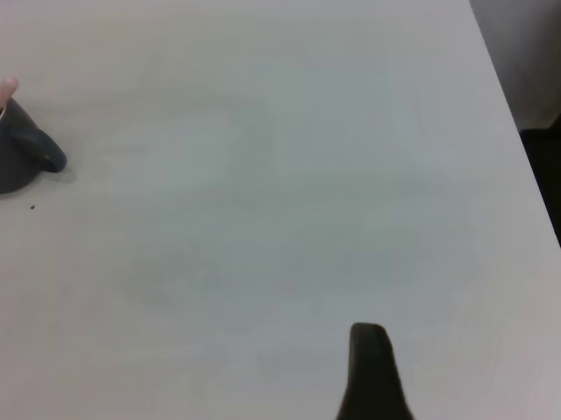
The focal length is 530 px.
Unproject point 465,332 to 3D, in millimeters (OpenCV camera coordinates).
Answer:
(172, 108, 490)

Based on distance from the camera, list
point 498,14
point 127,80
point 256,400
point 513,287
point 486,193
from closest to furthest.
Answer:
point 256,400 < point 513,287 < point 486,193 < point 127,80 < point 498,14

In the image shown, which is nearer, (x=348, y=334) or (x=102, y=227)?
(x=348, y=334)

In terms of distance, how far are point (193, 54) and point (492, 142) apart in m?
0.372

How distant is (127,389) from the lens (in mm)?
463

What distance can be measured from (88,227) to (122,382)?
0.538 ft

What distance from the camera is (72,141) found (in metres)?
0.600

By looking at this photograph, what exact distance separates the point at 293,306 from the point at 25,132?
313 mm

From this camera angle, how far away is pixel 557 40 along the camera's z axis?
3.925 feet

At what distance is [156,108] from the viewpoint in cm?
62.6

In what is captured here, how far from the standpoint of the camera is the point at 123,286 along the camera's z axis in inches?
20.15

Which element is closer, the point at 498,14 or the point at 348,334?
the point at 348,334

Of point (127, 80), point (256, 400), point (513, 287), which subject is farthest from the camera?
point (127, 80)

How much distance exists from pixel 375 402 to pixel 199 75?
606mm

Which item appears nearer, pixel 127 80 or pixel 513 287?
pixel 513 287

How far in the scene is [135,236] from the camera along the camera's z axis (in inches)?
21.22

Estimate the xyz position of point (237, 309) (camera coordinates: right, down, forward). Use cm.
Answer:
(-3.5, 8.9, 50.0)

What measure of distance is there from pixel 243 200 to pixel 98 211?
0.150 meters

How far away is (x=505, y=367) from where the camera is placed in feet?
1.556

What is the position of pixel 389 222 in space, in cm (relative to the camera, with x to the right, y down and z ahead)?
(11.7, 0.8, 54.8)

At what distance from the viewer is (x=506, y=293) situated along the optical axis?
51.0 cm

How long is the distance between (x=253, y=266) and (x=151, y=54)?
0.321 m

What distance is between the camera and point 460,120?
61.8 centimetres
